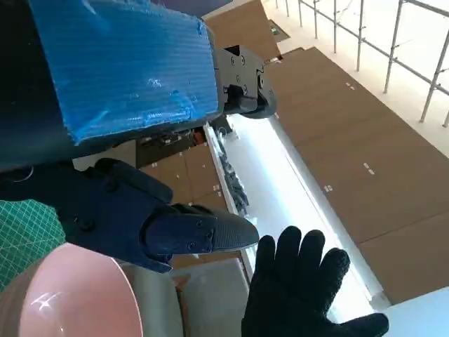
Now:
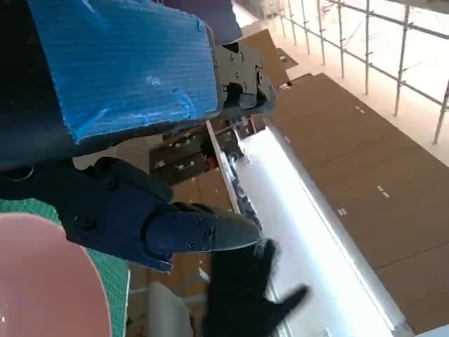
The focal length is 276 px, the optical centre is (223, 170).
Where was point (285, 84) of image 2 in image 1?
[276, 58]
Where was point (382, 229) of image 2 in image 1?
[365, 206]
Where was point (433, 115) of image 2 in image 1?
[421, 93]
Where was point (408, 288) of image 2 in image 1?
[387, 262]
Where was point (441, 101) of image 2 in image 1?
[431, 79]
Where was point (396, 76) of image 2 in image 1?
[388, 53]
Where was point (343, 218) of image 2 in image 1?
[329, 195]
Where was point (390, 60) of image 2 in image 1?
[382, 36]
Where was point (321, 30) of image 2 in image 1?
[315, 1]
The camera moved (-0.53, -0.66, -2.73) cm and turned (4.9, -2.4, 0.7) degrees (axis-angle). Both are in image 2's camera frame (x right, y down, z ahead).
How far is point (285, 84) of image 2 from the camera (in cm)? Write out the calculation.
In image 1: (276, 58)
Lens distortion: small
With the camera's turn undone = (276, 58) rotated by (-4.9, 2.4, -0.7) degrees = (285, 83)
Disparity in y = 83 - 84 = -1 px, too small to triangulate
Depth ~ 350.2 cm
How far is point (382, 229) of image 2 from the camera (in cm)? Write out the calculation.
In image 1: (365, 206)
Lens distortion: small
With the camera's turn undone = (365, 206) rotated by (-4.9, 2.4, -0.7) degrees = (383, 230)
Disparity in x = 383 - 382 = 1 px, too small to triangulate
Depth ~ 186.6 cm
